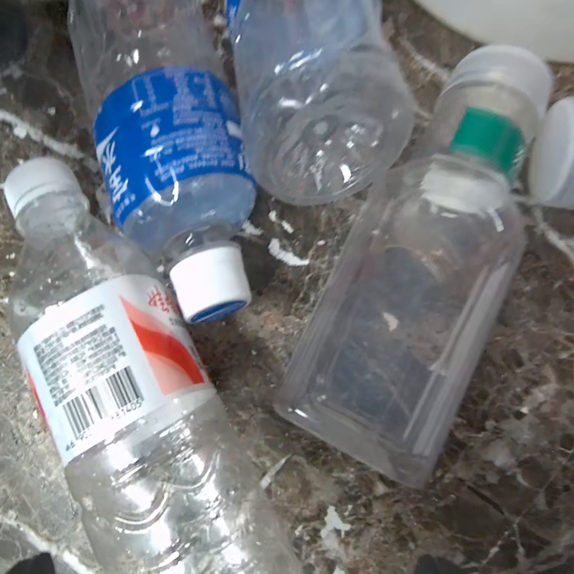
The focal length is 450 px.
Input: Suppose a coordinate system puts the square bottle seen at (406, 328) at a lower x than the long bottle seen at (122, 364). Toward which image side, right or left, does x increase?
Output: Left
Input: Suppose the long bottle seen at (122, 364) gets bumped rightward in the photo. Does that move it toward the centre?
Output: Yes
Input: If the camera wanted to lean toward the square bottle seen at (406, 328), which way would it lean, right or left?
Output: Right
